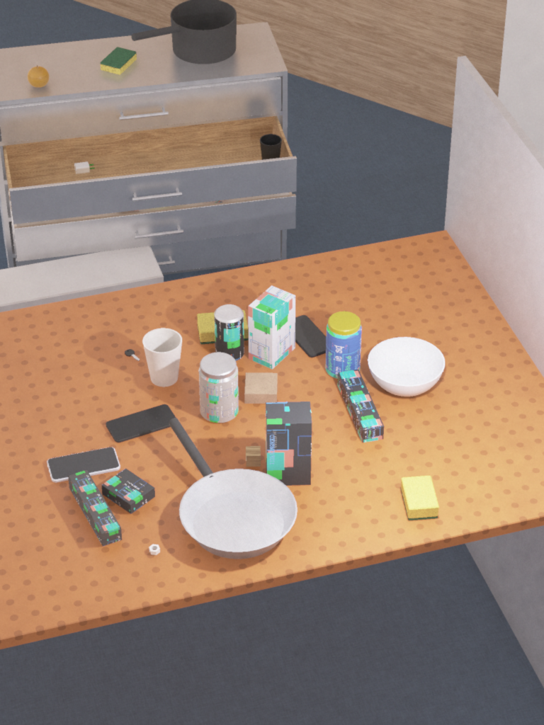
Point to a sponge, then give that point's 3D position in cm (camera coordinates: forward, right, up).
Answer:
(419, 498), at (363.1, 30.4, -27.9)

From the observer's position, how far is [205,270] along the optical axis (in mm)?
5695

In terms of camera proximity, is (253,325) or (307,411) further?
(253,325)

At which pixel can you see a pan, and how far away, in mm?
(234,507), 3653 mm

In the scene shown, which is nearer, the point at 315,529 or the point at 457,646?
the point at 315,529

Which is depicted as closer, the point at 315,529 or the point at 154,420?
the point at 315,529

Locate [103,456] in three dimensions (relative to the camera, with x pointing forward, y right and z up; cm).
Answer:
(376.7, -35.9, -20.0)

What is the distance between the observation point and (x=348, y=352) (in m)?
3.917

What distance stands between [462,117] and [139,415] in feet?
3.464

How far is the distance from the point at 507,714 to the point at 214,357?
4.000ft

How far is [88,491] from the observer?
11.948ft

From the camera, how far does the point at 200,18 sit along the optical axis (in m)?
5.434

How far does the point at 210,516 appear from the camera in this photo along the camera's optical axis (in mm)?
3634

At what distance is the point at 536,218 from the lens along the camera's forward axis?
384.4 centimetres

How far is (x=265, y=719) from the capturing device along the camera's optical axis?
429.4 centimetres

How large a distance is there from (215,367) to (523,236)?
0.756m

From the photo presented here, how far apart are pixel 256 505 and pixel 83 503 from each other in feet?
1.165

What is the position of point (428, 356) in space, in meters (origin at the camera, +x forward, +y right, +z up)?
(3.976, 0.352, 0.014)

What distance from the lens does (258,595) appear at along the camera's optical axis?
4.608 metres
